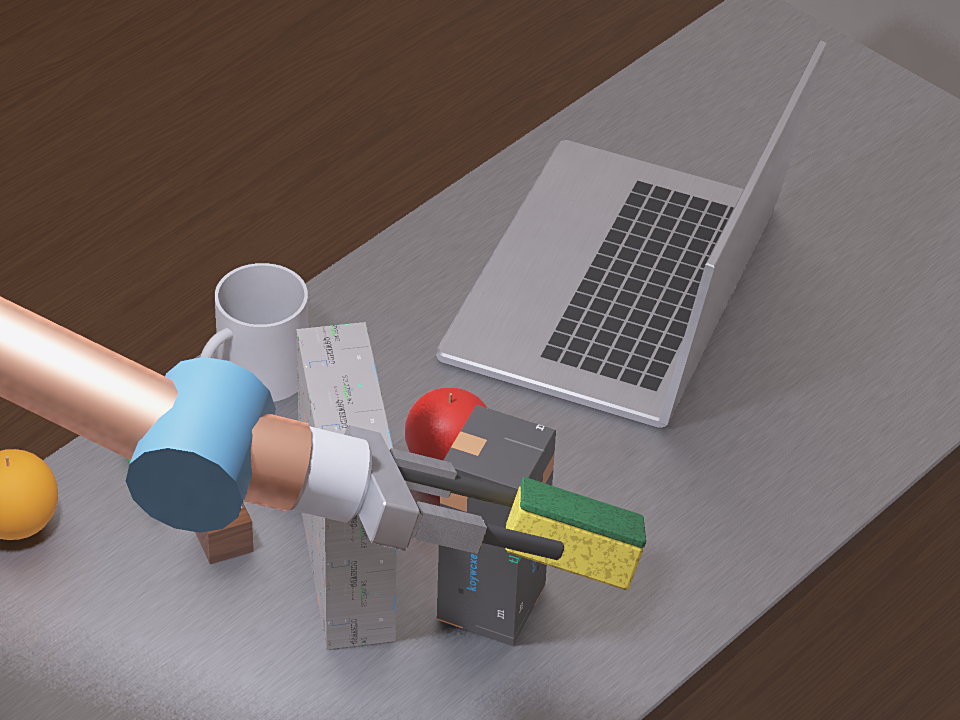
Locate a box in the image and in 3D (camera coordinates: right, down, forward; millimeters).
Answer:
(493, 575), at (11, 174, 2286)

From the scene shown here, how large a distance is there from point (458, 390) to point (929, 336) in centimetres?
46.5

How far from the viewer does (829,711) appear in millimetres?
3281

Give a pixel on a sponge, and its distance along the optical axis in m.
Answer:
[582, 532], 2.033 m

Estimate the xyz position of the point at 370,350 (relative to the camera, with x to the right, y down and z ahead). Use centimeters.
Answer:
(-8.8, -0.8, 227.6)

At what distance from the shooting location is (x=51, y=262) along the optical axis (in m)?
3.784

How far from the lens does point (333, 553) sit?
7.368 ft

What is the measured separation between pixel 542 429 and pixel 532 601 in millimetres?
180

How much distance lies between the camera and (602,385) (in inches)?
99.95

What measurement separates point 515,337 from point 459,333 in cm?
5.1

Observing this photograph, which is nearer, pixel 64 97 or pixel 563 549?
pixel 563 549

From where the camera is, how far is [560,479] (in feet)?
8.110

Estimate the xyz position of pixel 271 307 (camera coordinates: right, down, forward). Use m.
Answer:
(-0.188, -0.047, 2.553)

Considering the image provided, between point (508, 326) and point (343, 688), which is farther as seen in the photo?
point (508, 326)

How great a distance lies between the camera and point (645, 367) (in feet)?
8.386

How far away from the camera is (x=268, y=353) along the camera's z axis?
2.485 meters

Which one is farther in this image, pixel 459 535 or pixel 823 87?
pixel 823 87

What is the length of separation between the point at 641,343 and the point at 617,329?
28 millimetres

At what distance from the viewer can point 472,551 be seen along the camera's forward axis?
6.508ft
